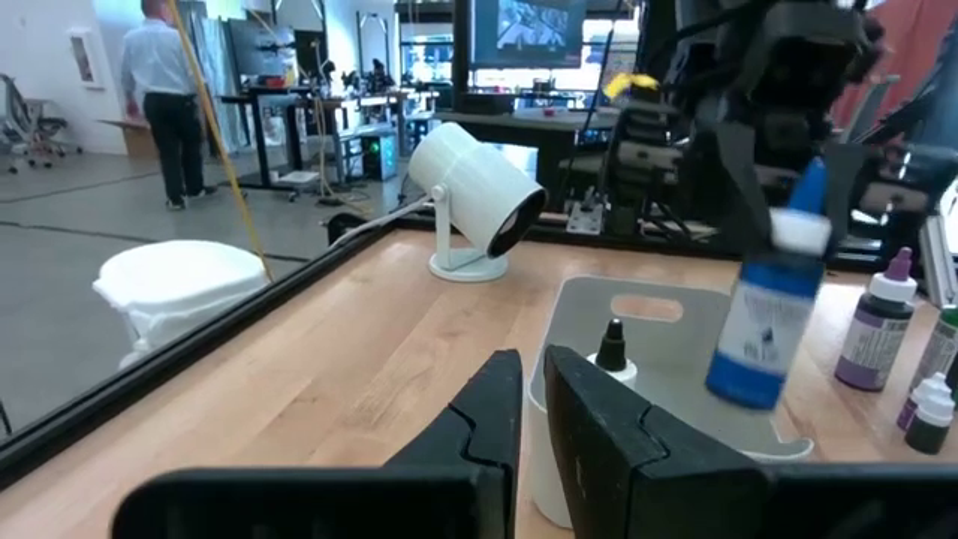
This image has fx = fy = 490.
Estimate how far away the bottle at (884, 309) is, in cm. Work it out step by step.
Real size ≈ 11.8 cm
Edges: (856, 387), (907, 249)
Apparent size = √((907 - 856)² + (387 - 249)²) = 147 px
Depth = focal length · real size / apparent size = 490 · 11.8 / 147 = 39.3 cm
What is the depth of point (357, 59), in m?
3.914
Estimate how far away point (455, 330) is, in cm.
49.1
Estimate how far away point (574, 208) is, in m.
0.812
